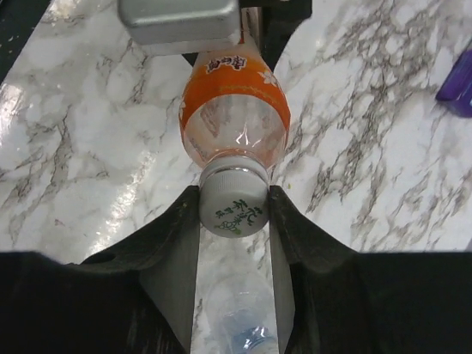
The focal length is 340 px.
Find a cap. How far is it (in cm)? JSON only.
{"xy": [232, 181], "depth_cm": 13.6}
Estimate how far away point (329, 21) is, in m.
0.420
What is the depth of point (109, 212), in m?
0.376
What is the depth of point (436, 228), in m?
0.551
